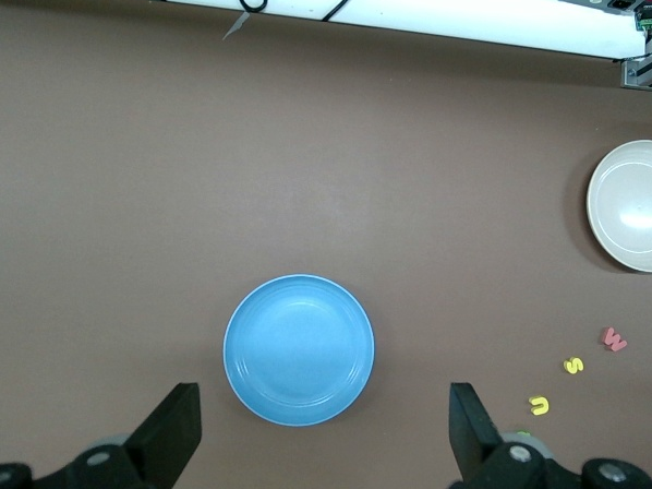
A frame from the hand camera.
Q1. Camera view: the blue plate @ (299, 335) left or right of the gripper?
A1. Left

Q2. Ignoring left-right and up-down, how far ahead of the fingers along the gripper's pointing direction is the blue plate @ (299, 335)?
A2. 0.401 m

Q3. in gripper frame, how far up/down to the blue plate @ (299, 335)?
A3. Down 0.114 m

